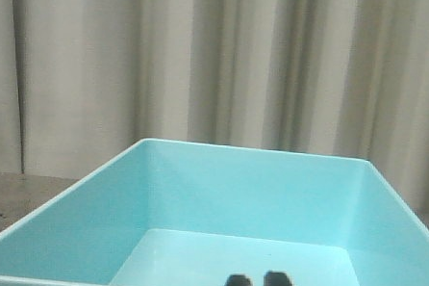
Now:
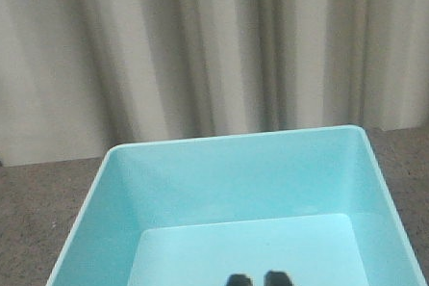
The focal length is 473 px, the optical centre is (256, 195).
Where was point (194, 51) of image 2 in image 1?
[227, 108]
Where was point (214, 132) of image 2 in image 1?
hidden
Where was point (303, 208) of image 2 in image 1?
[305, 236]
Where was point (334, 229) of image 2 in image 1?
[332, 258]
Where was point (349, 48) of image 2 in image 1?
[360, 131]
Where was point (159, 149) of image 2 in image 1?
[187, 148]
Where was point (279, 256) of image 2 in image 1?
[277, 266]
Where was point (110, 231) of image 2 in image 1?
[127, 199]
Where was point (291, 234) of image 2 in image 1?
[291, 254]
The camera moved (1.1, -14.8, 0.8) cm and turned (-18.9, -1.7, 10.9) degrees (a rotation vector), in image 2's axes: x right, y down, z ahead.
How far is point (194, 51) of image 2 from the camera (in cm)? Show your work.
Match in image 1: (227, 108)
Lens distortion: small
Without the rotation = (227, 108) rotated by (18.9, 1.7, -10.9) degrees = (204, -62)
Parallax in y = -62 − 51 = -113 px
Pixels from centre = -62 − 195 = -257 px
Depth = (focal length × move down − pixels from centre × move ahead) ÷ parallax = (473 × (-14.8) − (-257) × 0.8) ÷ (-113) = (-7000.4 − (-205.6)) ÷ (-113) = -6794.8 ÷ (-113) = 60.1 cm
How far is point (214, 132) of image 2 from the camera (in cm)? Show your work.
Match in image 1: hidden, so can't triangulate
Depth ≈ 65.6 cm
